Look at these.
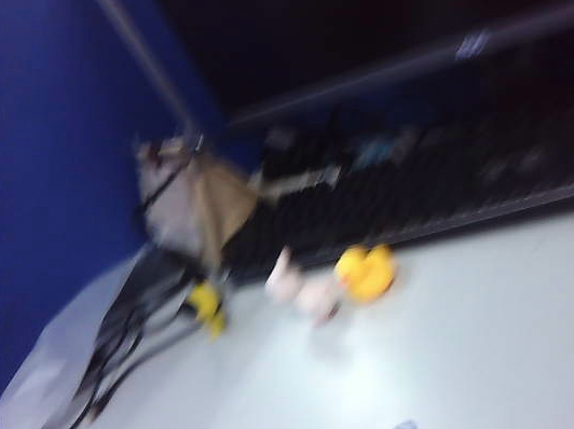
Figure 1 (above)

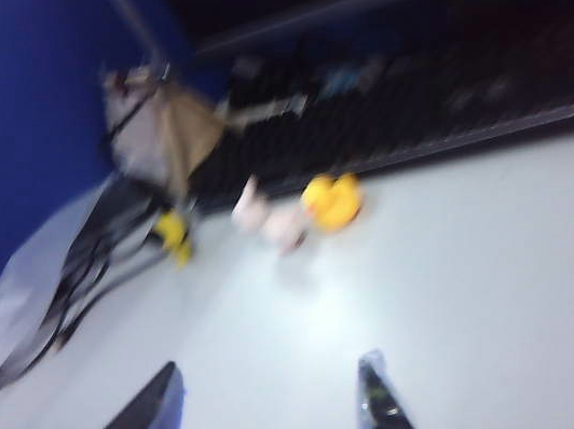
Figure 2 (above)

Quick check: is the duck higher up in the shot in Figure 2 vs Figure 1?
Yes

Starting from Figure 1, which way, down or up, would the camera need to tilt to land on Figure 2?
Down

